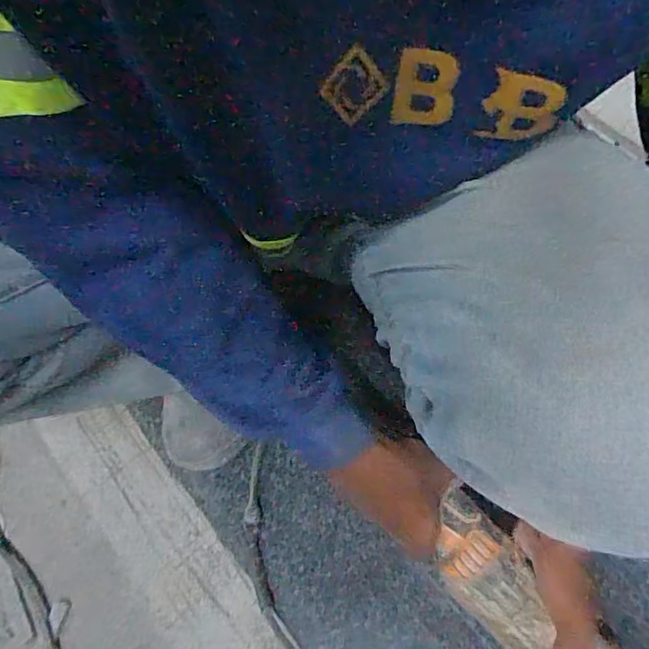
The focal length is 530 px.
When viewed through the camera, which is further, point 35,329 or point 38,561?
point 38,561

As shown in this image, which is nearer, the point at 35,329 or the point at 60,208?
the point at 60,208

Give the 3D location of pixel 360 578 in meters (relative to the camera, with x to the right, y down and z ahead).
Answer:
(0.037, 0.257, 0.518)

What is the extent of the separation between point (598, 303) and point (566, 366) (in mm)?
22

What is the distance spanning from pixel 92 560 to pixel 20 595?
0.092 m

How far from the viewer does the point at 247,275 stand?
12.73 inches

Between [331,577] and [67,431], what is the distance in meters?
0.350

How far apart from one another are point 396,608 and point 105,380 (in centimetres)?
34.4

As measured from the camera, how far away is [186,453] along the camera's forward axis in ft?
1.827

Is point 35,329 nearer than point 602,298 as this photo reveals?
No

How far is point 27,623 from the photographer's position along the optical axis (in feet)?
2.145

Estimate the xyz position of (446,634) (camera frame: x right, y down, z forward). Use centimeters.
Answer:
(11.8, 29.8, 48.4)

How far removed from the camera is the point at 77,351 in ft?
1.263

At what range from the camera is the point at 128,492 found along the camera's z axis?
23.75 inches

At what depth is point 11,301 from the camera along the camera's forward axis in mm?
334

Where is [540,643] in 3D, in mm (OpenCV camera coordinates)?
(170, 251, 393)

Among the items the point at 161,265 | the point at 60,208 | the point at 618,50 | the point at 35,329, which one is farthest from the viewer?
the point at 35,329

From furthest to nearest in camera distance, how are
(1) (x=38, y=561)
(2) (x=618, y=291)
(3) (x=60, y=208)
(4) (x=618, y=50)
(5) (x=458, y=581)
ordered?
(1) (x=38, y=561)
(5) (x=458, y=581)
(3) (x=60, y=208)
(4) (x=618, y=50)
(2) (x=618, y=291)

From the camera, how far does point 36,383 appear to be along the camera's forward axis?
36.8 centimetres

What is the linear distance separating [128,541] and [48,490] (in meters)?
0.240

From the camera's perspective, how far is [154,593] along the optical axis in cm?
54.7

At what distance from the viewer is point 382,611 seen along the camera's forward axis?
0.500 metres

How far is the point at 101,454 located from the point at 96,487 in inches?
1.43
